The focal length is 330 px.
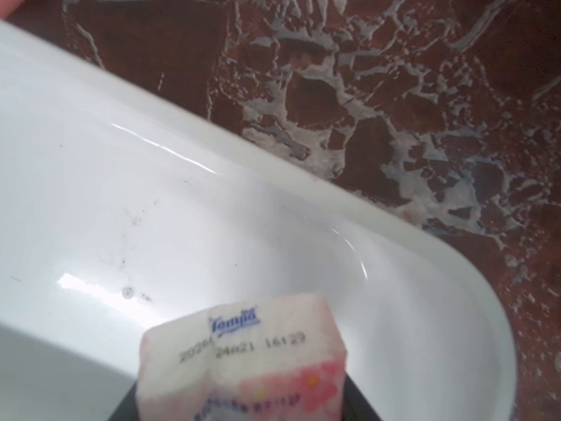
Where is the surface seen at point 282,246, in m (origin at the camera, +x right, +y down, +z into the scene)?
(0.000, 0.015, 0.148)

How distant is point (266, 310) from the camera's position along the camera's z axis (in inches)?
3.28

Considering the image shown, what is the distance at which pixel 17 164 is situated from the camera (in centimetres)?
12.4

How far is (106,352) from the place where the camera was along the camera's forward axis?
5.88 inches

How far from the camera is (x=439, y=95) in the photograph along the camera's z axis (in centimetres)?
15.0

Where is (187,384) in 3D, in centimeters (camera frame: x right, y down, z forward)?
(-2.1, 3.5, 7.0)

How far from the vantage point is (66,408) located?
14.8cm

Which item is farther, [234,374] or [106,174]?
[106,174]

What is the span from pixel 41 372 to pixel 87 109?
0.12 meters

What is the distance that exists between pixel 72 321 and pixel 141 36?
0.404ft

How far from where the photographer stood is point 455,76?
0.489 ft

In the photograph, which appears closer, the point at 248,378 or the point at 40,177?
the point at 248,378

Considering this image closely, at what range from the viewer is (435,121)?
15.2cm

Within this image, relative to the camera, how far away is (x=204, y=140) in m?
0.07

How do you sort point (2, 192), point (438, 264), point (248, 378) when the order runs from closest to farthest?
point (248, 378)
point (438, 264)
point (2, 192)

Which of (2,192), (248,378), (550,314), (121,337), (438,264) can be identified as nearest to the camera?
(248,378)

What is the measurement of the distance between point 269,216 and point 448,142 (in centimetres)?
8.6

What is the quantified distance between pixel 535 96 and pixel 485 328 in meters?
0.11

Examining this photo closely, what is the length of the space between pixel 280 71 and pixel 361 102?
0.123ft

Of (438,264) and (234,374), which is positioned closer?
(234,374)

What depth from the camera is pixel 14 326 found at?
0.460 ft

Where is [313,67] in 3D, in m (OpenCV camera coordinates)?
(0.013, -0.057, 0.139)

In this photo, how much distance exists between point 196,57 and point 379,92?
80 millimetres
